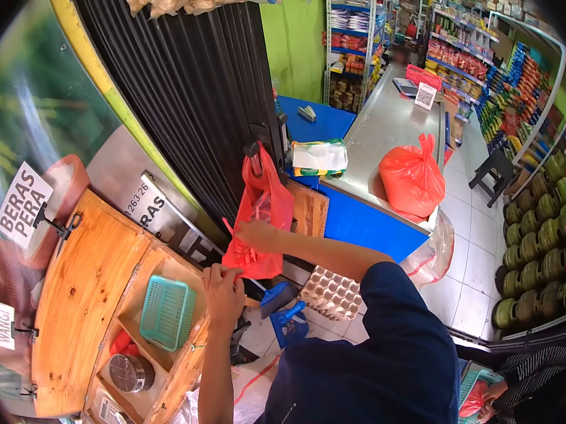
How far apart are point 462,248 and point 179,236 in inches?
80.19

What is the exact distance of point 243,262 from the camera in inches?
25.44

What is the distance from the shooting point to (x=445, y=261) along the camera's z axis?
0.825 m

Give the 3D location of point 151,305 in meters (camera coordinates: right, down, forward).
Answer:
(-0.623, 0.437, 0.822)

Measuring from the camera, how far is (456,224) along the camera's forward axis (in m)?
1.488

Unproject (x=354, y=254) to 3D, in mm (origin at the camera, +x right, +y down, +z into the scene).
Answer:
(141, 83, 407)

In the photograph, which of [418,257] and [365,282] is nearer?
[365,282]

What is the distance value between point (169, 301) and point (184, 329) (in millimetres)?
192

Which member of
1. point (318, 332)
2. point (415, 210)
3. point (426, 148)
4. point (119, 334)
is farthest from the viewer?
point (318, 332)

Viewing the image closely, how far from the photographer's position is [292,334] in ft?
4.237

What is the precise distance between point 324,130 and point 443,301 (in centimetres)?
145.7

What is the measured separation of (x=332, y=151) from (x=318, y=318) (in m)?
1.082

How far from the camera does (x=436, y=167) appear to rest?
1.967 feet

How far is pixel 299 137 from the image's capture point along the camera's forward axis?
85.5 centimetres

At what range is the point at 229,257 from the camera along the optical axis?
0.503m

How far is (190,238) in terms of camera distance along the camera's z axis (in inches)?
45.85

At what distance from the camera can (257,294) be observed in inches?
48.90

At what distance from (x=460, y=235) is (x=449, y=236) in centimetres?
83.5

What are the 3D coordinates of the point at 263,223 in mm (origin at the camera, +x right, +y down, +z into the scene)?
(-45, 27, 504)

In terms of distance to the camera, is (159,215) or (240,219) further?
(159,215)

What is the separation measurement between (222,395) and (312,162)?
2.348 feet

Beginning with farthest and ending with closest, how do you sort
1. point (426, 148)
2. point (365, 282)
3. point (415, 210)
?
point (415, 210)
point (426, 148)
point (365, 282)

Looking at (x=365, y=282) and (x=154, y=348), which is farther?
(x=154, y=348)
